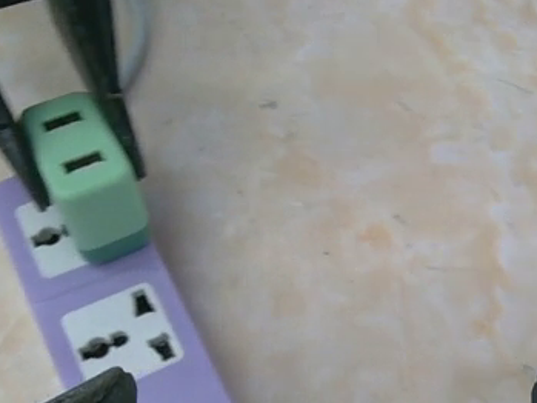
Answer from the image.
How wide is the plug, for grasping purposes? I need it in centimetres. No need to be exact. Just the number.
3

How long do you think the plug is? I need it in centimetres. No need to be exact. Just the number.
6

